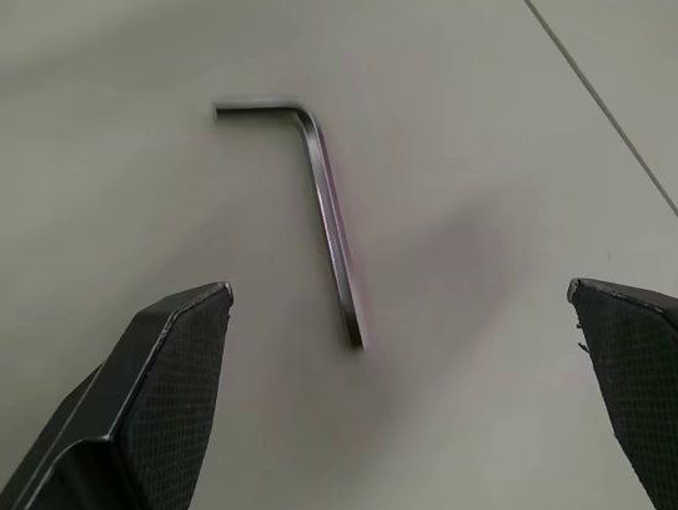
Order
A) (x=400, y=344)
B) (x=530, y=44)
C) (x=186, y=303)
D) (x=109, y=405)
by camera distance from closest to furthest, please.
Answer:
1. (x=109, y=405)
2. (x=186, y=303)
3. (x=400, y=344)
4. (x=530, y=44)

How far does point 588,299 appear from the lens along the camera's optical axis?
9.6 centimetres

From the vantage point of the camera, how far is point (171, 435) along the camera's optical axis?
0.222 ft

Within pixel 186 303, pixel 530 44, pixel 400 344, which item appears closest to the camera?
pixel 186 303

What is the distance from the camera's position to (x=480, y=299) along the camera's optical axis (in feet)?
0.453

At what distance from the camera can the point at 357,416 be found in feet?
0.387

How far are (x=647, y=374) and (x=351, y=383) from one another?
2.54 inches

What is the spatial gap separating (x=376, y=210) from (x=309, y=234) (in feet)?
0.067

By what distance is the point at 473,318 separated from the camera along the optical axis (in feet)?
0.446

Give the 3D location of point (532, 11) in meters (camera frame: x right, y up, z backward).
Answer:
(0.072, 0.090, -0.186)

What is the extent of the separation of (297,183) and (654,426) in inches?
3.71

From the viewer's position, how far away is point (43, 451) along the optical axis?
0.178 ft

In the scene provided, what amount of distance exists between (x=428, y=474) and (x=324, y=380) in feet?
0.114

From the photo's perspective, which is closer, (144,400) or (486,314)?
(144,400)

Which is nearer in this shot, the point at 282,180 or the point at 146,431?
the point at 146,431

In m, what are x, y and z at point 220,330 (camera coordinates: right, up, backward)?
(-0.022, -0.014, -0.093)

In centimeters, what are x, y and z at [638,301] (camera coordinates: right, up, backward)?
(4.8, -0.8, -8.0)

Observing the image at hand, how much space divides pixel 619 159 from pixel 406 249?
104mm

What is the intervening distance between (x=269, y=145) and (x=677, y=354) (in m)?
0.102

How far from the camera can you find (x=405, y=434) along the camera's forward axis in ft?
0.398

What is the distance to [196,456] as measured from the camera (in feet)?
0.248

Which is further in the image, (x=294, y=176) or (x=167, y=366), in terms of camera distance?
(x=294, y=176)

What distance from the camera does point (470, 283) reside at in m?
0.139
